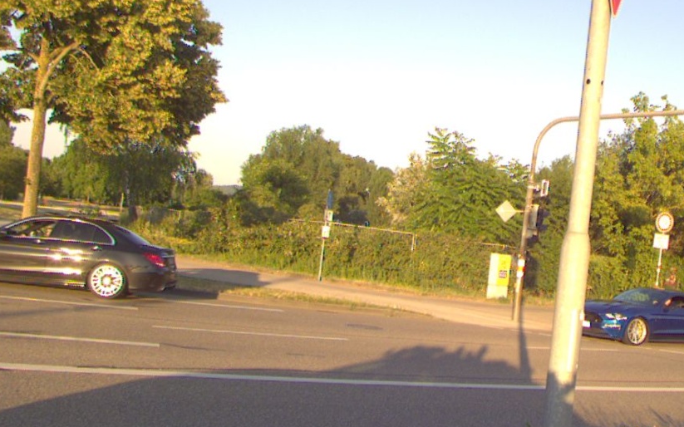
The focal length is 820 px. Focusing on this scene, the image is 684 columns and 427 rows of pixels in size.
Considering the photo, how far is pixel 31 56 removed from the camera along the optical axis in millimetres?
21845

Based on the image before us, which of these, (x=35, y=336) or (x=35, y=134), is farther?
(x=35, y=134)

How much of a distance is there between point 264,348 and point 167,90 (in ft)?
33.6

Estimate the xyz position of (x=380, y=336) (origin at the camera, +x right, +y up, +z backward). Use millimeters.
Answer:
(705, -2127, -14641)

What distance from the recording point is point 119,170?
1953 inches

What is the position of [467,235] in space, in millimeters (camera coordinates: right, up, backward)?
(4766, -810, -30631)

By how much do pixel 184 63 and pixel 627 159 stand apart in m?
20.8

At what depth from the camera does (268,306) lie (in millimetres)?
19051

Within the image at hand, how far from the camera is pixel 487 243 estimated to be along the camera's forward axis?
30.8 meters

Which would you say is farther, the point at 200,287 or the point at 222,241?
the point at 222,241

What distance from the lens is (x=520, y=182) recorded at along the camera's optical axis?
3240cm

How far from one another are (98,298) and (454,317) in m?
8.84

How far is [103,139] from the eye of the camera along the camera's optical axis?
69.8 ft

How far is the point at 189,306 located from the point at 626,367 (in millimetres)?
8419

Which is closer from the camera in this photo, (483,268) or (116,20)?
(116,20)

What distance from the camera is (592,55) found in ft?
14.2

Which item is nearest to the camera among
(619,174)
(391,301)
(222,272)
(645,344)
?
(645,344)

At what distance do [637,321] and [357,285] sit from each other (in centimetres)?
1020

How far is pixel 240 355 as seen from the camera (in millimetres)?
10668

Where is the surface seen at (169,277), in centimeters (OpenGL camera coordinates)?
(-309, -114, -1576)

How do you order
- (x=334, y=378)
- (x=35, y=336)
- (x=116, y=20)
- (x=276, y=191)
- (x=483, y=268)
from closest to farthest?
(x=334, y=378), (x=35, y=336), (x=116, y=20), (x=483, y=268), (x=276, y=191)

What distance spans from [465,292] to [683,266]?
16342 mm

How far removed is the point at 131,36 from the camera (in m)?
19.2
